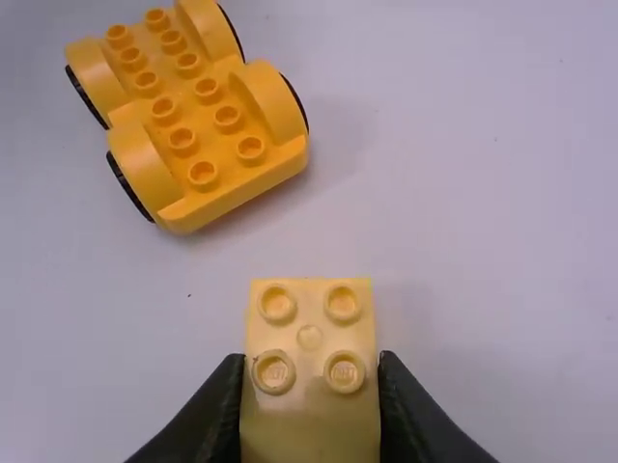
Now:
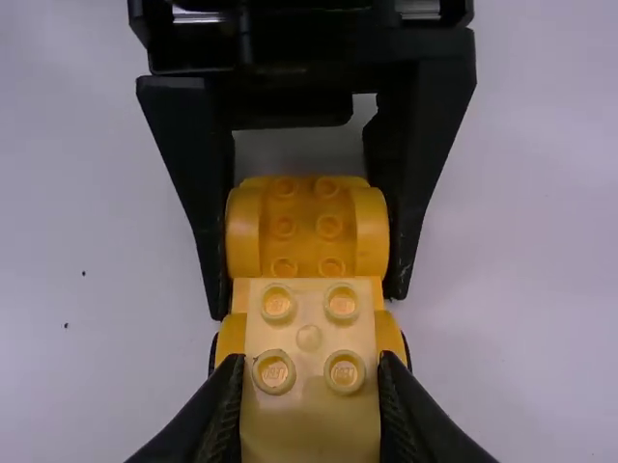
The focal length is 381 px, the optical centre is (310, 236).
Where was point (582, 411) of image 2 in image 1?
[454, 122]
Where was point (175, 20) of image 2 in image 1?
out of view
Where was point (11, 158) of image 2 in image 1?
out of view
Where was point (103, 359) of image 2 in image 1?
[0, 255]
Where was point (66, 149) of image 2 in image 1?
out of view
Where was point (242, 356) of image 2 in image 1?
on the gripper
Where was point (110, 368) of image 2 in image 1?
[10, 259]
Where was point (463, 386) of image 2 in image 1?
[347, 143]
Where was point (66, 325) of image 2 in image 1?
out of view
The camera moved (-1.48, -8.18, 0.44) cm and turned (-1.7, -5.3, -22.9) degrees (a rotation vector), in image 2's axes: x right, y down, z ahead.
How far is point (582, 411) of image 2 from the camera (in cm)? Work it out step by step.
Same point in image 1: (454, 122)
Lens distortion: small
Without the rotation = (454, 122) rotated by (1.7, 5.3, 22.9) degrees = (534, 180)
Parallax in y = 180 − 411 = -231 px
Pixels from centre = 180 − 236 = -56 px
Depth = (focal length × move down − pixels from centre × move ahead) / parallax = (381 × (-8.18) − (-56) × 0.44) / (-231) = (-3116.58 − (-24.64)) / (-231) = -3091.94 / (-231) = 13.4 cm
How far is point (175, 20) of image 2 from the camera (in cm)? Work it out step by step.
Same point in image 1: out of view, so can't triangulate
Depth ≈ 9.8 cm
